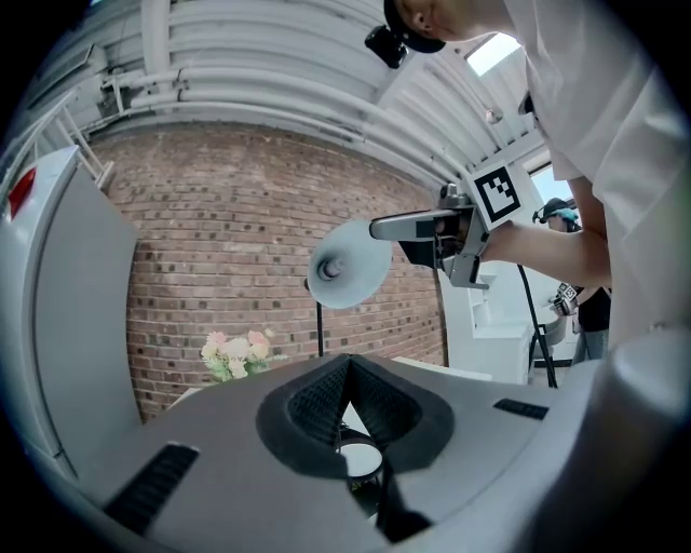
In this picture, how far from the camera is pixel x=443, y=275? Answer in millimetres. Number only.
1462

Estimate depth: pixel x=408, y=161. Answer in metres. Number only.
1.658

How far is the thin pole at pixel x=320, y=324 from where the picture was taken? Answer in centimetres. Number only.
44.5

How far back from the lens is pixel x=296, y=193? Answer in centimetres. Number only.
110.0

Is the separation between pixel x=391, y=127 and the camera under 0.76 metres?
No.

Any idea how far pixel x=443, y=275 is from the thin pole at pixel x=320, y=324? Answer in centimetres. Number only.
144.4

